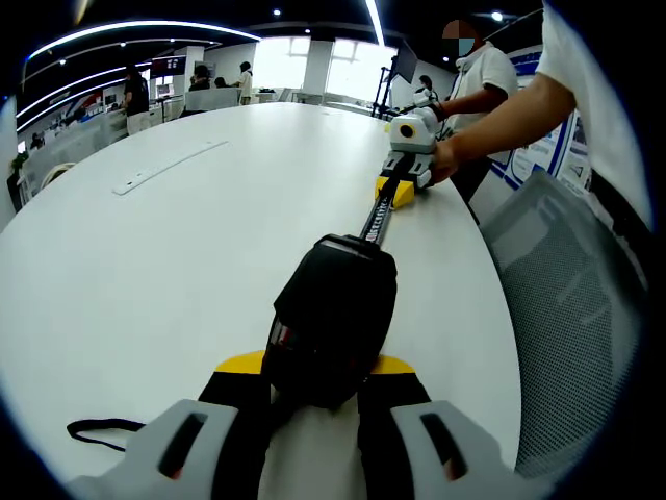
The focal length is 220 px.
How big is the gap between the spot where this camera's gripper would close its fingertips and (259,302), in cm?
7.0

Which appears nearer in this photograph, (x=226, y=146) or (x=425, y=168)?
(x=425, y=168)

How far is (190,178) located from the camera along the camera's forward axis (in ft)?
0.926

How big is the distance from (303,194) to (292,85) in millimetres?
6059

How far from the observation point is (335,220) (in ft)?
0.838

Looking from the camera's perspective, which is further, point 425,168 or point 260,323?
point 425,168

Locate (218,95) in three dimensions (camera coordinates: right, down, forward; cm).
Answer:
(-85.7, -128.9, 126.1)

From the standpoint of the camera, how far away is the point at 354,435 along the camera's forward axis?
97 millimetres

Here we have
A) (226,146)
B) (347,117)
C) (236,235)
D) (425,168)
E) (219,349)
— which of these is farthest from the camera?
(347,117)

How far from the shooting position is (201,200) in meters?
0.242

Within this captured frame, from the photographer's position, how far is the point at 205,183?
0.904 feet

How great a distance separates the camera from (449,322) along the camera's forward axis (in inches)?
6.78

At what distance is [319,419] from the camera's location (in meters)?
0.104

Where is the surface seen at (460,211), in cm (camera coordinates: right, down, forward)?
(27.1, -8.6, 36.9)

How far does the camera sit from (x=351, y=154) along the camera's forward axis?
48.1 centimetres

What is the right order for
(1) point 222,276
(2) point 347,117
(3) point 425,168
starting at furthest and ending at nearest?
(2) point 347,117 > (3) point 425,168 > (1) point 222,276

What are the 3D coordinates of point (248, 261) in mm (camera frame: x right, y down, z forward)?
(-67, 6, 185)

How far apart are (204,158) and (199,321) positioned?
347mm

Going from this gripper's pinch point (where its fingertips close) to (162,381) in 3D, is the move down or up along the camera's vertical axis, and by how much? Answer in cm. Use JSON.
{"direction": "down", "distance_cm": 2.3}

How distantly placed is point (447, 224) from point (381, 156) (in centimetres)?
30.8

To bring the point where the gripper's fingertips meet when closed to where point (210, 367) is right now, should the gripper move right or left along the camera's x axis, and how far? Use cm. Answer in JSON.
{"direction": "left", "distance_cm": 7.6}

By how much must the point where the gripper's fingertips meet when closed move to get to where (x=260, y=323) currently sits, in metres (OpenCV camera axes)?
(-0.048, -0.010, 0.030)

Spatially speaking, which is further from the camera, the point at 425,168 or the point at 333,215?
the point at 425,168

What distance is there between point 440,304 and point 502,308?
0.105 m

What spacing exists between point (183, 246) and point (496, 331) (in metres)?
0.334

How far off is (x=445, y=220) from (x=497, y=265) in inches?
4.88

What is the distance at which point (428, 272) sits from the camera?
218 millimetres
